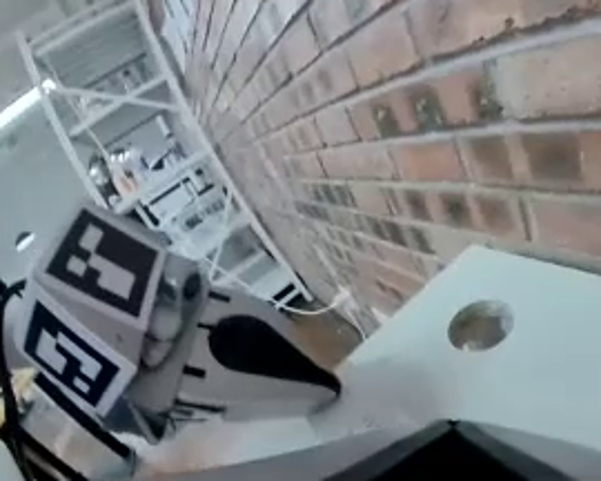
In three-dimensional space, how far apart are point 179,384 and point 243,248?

113.2 inches

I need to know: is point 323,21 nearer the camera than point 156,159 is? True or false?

true

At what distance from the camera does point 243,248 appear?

119.7 inches

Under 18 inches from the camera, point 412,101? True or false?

true

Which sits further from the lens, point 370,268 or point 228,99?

point 228,99

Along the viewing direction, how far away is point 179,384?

7.7 inches

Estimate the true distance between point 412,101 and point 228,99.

32.5 inches

